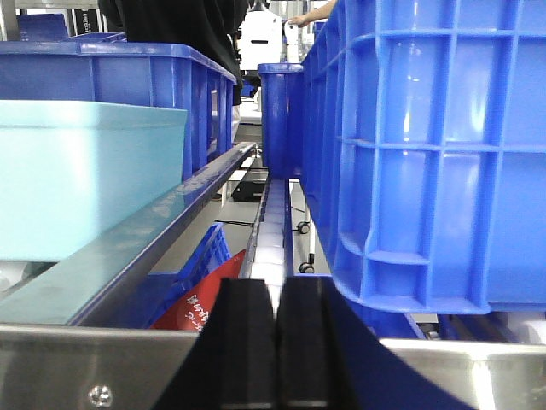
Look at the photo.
What's the distance between the dark blue crate located at [436, 153] and pixel [424, 197] (centimetres)?
2.4
Let me know the depth of the dark blue crate located at [436, 153]. [centimetres]
21.4
Compute the depth of pixel [409, 88] in camera coordinates. [centimetres]
21.2
Estimate the distance between the camera and pixel [33, 200]. [centimetres]
26.7
What's the depth to pixel [72, 169] (centimetres)?
27.1
What's the camera's distance to pixel [382, 26] (centimetres)?
20.8
Determine whether pixel [424, 197] is positioned farther from the camera than pixel [224, 353]. Yes or no?
yes
how far away is pixel [483, 239] from the camera in this shot
[centimetres]
21.9
